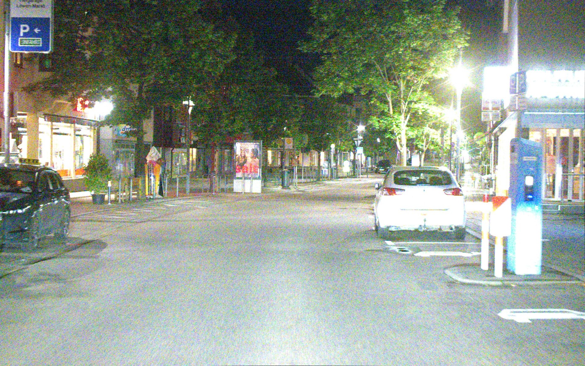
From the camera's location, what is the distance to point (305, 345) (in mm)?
8830

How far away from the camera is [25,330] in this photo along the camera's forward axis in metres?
9.61

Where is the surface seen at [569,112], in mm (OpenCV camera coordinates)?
(8320, -1988, 31176)

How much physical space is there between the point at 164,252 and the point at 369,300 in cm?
697

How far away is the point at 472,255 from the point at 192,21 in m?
23.4

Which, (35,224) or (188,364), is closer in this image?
(188,364)

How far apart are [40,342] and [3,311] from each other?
2028 mm

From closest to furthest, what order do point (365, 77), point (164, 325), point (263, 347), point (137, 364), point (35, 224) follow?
point (137, 364) → point (263, 347) → point (164, 325) → point (35, 224) → point (365, 77)

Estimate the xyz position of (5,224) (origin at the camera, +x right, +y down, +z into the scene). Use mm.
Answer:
(-4159, 649, 15215)

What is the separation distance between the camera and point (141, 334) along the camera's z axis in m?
9.36

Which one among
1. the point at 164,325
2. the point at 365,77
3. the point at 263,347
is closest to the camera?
the point at 263,347

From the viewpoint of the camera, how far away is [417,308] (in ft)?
36.0

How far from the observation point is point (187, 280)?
1372cm

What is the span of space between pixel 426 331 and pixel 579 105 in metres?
23.2

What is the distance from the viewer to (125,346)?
883 centimetres

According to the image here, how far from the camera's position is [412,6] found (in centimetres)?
3674

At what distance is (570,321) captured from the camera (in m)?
10.1

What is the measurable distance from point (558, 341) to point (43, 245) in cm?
1151

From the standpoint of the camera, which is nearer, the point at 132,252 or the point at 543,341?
the point at 543,341

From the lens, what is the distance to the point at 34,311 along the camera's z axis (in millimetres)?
10905

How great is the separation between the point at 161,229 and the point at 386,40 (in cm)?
1519

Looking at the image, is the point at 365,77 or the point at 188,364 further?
the point at 365,77

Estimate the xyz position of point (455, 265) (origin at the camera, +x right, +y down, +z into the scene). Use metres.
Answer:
(2.45, 1.27, 15.46)
